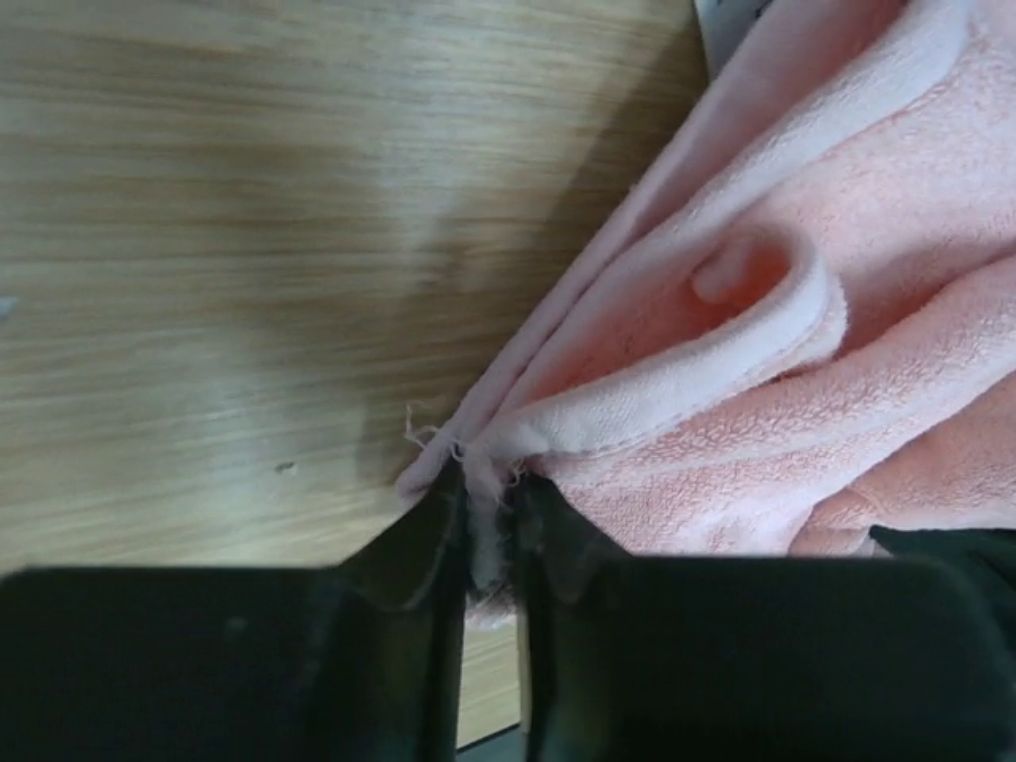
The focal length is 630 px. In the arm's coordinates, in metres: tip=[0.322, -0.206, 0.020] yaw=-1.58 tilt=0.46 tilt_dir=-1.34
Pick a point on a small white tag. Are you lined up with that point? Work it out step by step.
Small white tag: at (724, 23)
Where the gripper would land: (479, 435)
Error right in the image ≈ 0.046 m
Error up in the image ≈ 0.088 m
Image right, in the arm's axes = (cos(yaw), sin(yaw)) = (cos(-1.58), sin(-1.58)) = (-0.009, -1.000)
Image up, in the arm's axes = (-sin(yaw), cos(yaw)) = (1.000, -0.009)
Move = error right × image right + error up × image up = 0.046 × (-0.009, -1.000) + 0.088 × (1.000, -0.009) = (0.088, -0.047) m
Goal = tip + move = (0.322, -0.206) + (0.088, -0.047) = (0.410, -0.253) m
Distance to move = √(0.088² + (-0.047)²) = 0.100 m
Lined up (within 0.02 m)? 0.100 ≥ 0.02, so no
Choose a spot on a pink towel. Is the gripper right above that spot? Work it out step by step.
Pink towel: at (767, 365)
Where the gripper would land: (479, 435)
Error right in the image ≈ 0.044 m
Error up in the image ≈ 0.038 m
Image right, in the arm's axes = (cos(yaw), sin(yaw)) = (cos(-1.58), sin(-1.58)) = (-0.009, -1.000)
Image up, in the arm's axes = (-sin(yaw), cos(yaw)) = (1.000, -0.009)
Move = error right × image right + error up × image up = 0.044 × (-0.009, -1.000) + 0.038 × (1.000, -0.009) = (0.038, -0.044) m
Goal = tip + move = (0.322, -0.206) + (0.038, -0.044) = (0.360, -0.250) m
Distance to move = √(0.038² + (-0.044)²) = 0.058 m
Lined up (within 0.02 m)? 0.058 ≥ 0.02, so no
